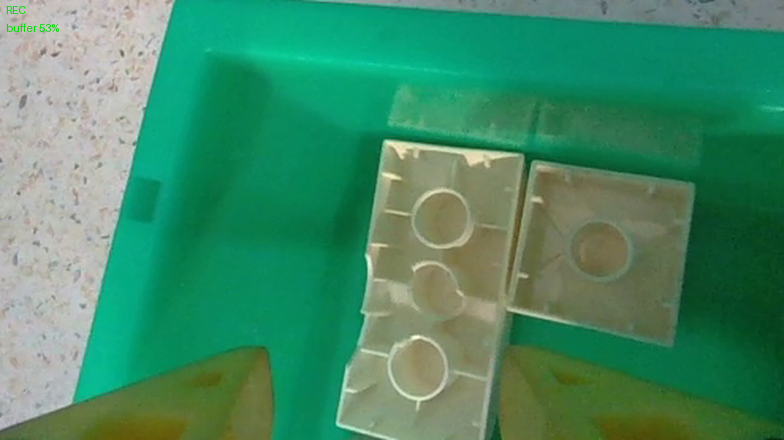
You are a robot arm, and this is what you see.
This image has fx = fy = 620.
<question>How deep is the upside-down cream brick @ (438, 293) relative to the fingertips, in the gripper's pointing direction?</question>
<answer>around 3.7 cm</answer>
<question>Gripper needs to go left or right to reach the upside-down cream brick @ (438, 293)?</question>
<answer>right</answer>
